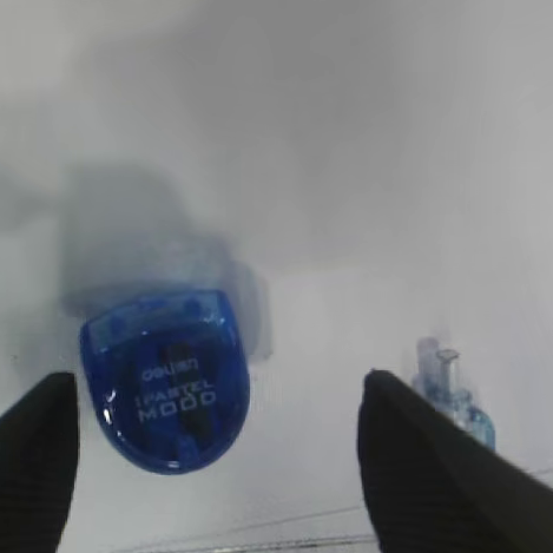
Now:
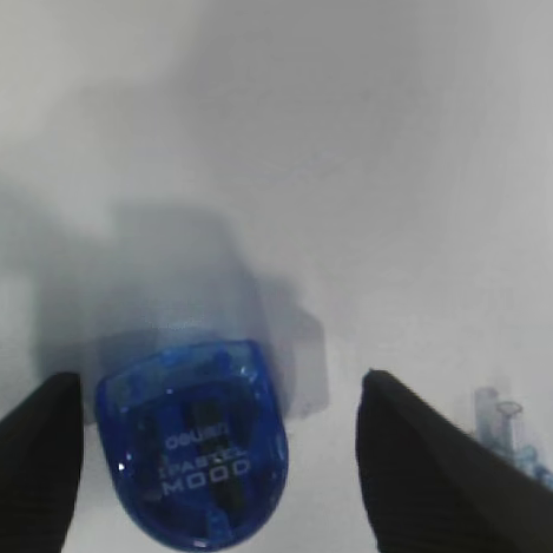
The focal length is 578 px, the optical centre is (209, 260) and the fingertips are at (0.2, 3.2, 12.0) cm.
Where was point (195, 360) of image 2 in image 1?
[168, 307]
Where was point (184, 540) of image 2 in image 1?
[158, 462]
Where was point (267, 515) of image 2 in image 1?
[230, 441]
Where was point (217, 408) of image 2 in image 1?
[188, 347]
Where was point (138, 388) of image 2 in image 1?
[117, 330]
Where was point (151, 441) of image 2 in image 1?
[129, 374]
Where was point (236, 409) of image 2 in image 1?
[205, 351]
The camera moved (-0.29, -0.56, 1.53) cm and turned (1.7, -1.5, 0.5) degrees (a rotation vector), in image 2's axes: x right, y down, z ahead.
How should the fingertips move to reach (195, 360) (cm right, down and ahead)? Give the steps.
Match in image 1: (168, 307)
Lens distortion: small
Without the rotation = (168, 307) rotated by (-1.7, 1.5, -0.5) degrees = (184, 325)
Shift in y = 325 - 360 = -35 px
Pixels from centre = 325 - 260 = 65 px
Depth = (focal length * move down - pixels from centre * move ahead) / shift = (578 * (-0.56) - 65 * 1.53) / (-35) = (-323.68 - 99.45) / (-35) = -423.13 / (-35) = 12.1 cm
Right of the camera = (x - centre x) * depth / focal length = (195 - 209) * 12.1 / 578 = -0.3 cm
Down from the camera = (y - centre y) * depth / focal length = (360 - 260) * 12.1 / 578 = 2.1 cm
Offset = (right, down, depth) - fingertips = (-0.3, 2.1, 12.1) - (0.2, 3.2, 12.0) = (-0.5, -1.1, 0.1) cm
Would closing now pinch that exact spot? yes
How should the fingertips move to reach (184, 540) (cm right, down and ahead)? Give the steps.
Match in image 1: (158, 462)
Lens distortion: small
Without the rotation = (158, 462) rotated by (-1.7, 1.5, -0.5) degrees = (175, 481)
Shift in y = 481 - 540 = -59 px
Pixels from centre = 481 - 260 = 221 px
Depth = (focal length * move down - pixels from centre * move ahead) / shift = (578 * (-0.56) - 221 * 1.53) / (-59) = (-323.68 - 338.13) / (-59) = -661.81 / (-59) = 11.2 cm
Right of the camera = (x - centre x) * depth / focal length = (184 - 209) * 11.2 / 578 = -0.5 cm
Down from the camera = (y - centre y) * depth / focal length = (540 - 260) * 11.2 / 578 = 5.4 cm
Offset = (right, down, depth) - fingertips = (-0.5, 5.4, 11.2) - (0.2, 3.2, 12.0) = (-0.7, 2.2, -0.8) cm
Would closing now pinch that exact spot? maybe
